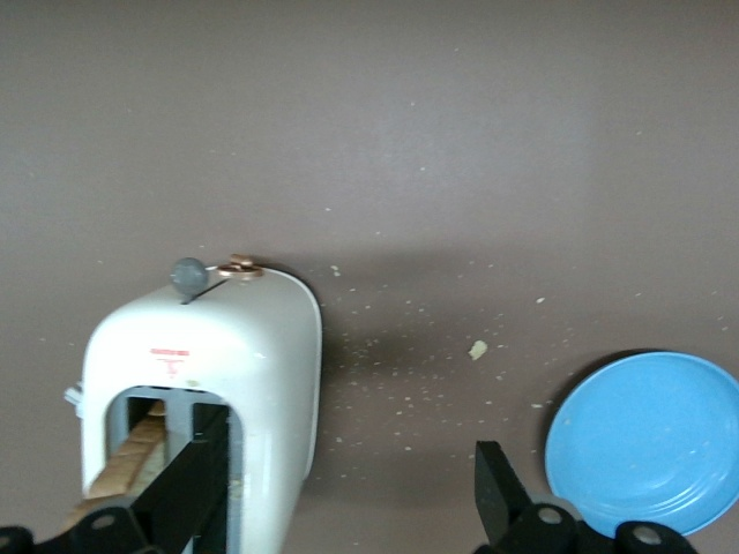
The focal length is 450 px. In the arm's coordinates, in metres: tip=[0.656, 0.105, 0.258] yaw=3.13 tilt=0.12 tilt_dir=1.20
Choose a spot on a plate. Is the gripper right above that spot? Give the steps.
Plate: pixel (642, 441)
Spot straight below the gripper: (373, 292)
Error right in the picture ~ 0.264 m
Error up in the picture ~ -0.155 m
Picture right, in the arm's axes = (cos(yaw), sin(yaw)) = (cos(3.13), sin(3.13)) = (-1.000, 0.012)
Picture up, in the arm's axes = (-sin(yaw), cos(yaw)) = (-0.012, -1.000)
Move = error right * picture right + error up * picture up = 0.264 * (-1.000, 0.012) + (-0.155) * (-0.012, -1.000) = (-0.262, 0.158) m
Goal = tip + move = (0.656, 0.105) + (-0.262, 0.158) = (0.394, 0.263) m
Length of the move = sqrt((-0.262)**2 + 0.158**2) = 0.306 m
Lined up (within 0.02 m)? 0.306 >= 0.02, so no
